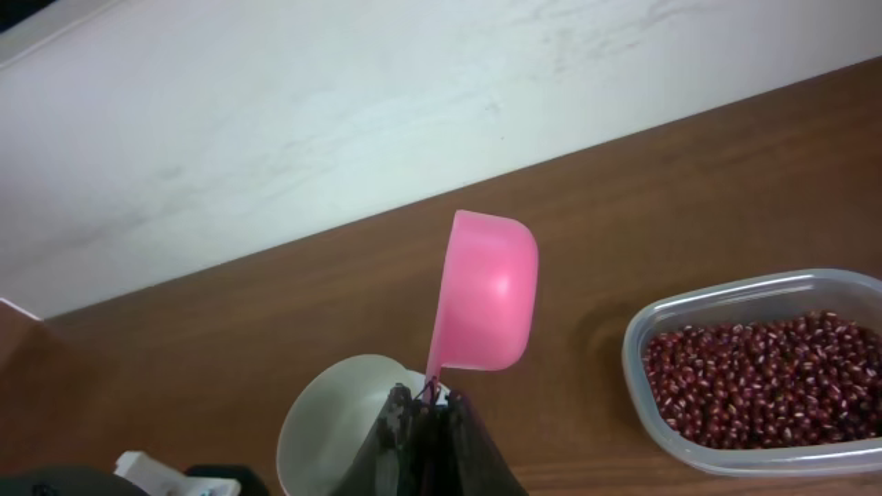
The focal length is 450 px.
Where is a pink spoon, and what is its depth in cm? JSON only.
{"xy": [491, 261], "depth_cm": 11.0}
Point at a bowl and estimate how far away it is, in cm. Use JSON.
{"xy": [776, 296], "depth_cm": 29.9}
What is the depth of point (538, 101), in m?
0.546
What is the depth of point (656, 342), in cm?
31.6
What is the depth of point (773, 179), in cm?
44.1
